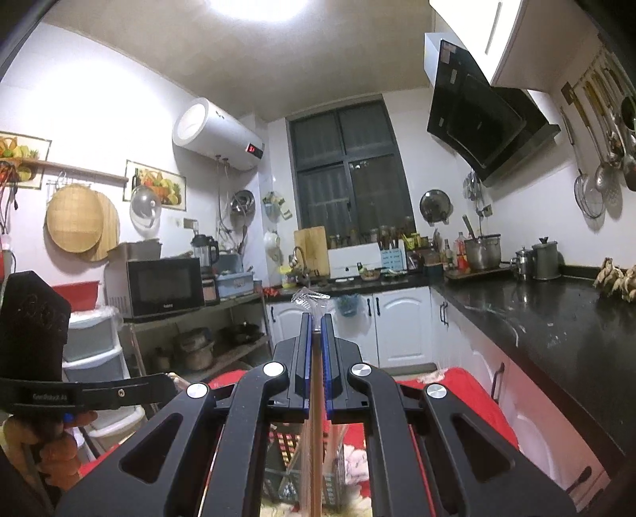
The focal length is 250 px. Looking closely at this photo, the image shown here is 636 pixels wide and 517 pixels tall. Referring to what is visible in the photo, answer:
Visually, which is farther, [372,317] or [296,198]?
[296,198]

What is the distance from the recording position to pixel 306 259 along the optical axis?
2355 mm

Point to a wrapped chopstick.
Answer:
(314, 438)

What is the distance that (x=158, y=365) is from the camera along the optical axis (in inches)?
42.97

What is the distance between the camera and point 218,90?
71.60 inches

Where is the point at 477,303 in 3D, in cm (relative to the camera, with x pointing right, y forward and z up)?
(52.9, 66.8, -14.0)

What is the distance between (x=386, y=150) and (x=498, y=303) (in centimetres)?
209.0

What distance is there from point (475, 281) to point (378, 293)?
727 mm

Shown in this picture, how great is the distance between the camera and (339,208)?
2.467 m

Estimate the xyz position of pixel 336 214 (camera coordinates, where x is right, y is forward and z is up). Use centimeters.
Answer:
(20.6, 247.6, 47.1)

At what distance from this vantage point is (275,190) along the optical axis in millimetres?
2504

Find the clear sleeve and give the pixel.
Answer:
(309, 298)

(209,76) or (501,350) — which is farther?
(209,76)

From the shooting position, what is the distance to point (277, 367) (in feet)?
0.265

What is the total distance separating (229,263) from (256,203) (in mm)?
714

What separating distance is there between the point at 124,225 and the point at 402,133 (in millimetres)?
2483

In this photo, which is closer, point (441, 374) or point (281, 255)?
point (441, 374)

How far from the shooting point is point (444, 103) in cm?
98.9

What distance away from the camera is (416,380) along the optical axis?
0.590 meters
